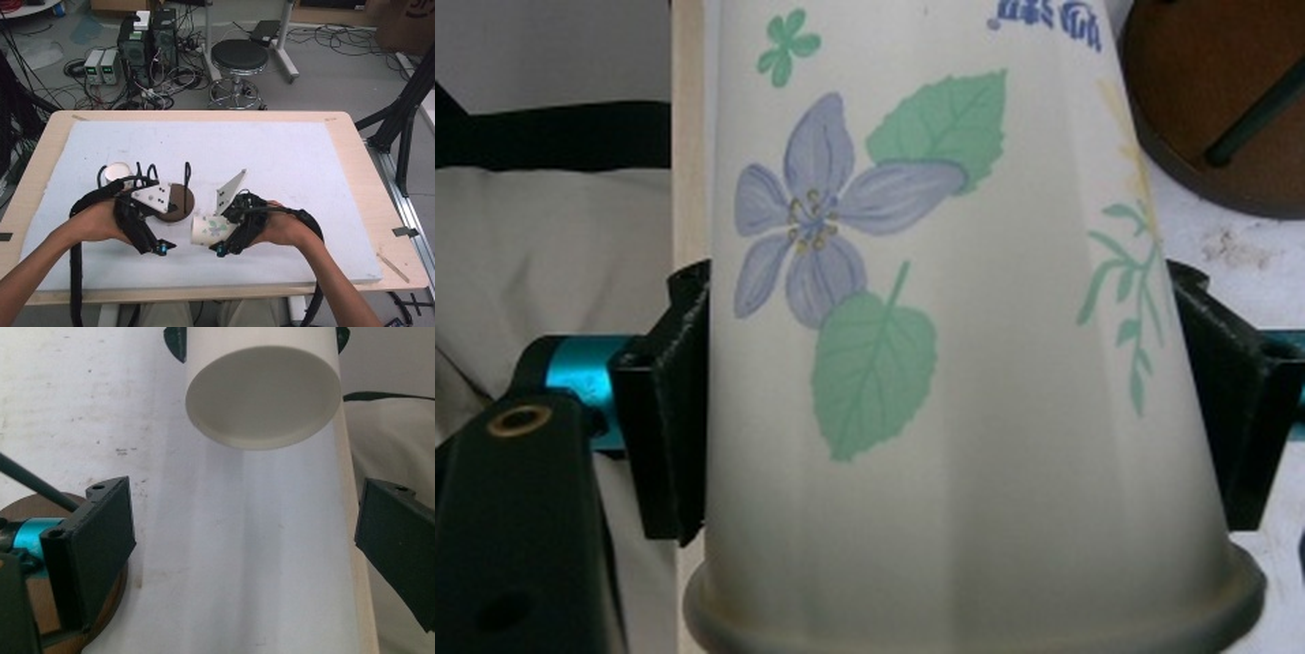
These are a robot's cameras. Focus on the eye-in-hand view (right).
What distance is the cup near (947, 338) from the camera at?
Roughly 6.6 cm
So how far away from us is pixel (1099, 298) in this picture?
Roughly 6.9 cm
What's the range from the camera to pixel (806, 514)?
Roughly 6.4 cm
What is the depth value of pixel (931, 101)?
Roughly 7.3 cm
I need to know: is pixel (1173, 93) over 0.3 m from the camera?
No
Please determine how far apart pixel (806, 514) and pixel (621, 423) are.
Roughly 2.5 cm
